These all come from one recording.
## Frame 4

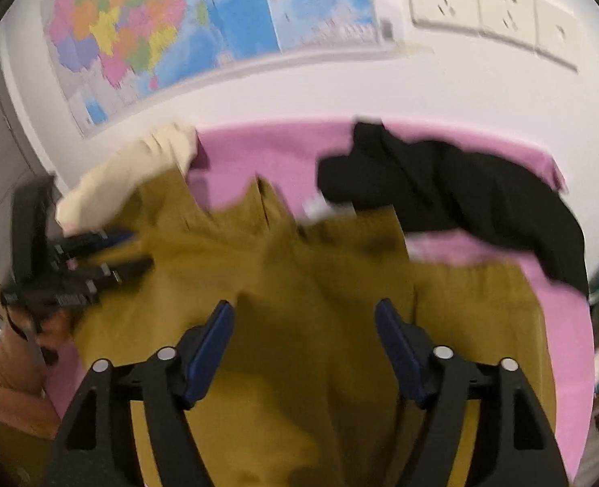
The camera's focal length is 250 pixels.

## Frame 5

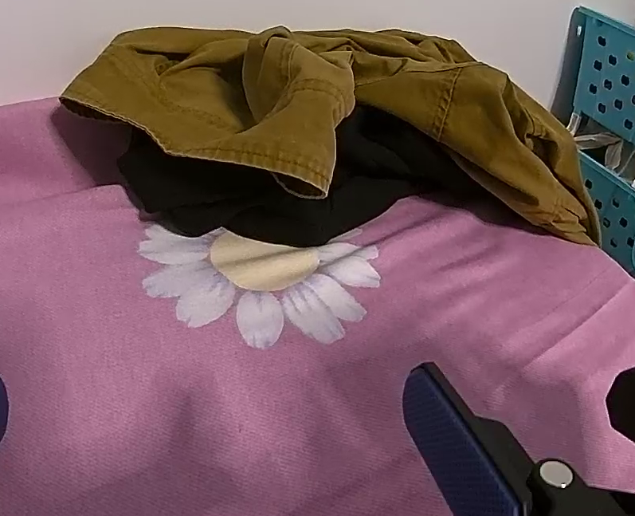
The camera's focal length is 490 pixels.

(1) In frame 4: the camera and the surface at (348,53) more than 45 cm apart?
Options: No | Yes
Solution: No
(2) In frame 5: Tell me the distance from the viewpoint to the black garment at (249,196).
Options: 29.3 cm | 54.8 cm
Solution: 29.3 cm
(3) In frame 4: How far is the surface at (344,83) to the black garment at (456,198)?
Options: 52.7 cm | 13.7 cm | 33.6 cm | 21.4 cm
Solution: 21.4 cm
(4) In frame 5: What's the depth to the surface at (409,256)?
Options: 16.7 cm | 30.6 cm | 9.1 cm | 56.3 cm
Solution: 30.6 cm
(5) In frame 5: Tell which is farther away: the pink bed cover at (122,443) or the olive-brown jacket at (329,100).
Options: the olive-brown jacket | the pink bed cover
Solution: the olive-brown jacket
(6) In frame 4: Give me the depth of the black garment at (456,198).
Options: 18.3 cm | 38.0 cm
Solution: 18.3 cm
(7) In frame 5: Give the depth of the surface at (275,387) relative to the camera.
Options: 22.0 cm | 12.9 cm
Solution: 22.0 cm
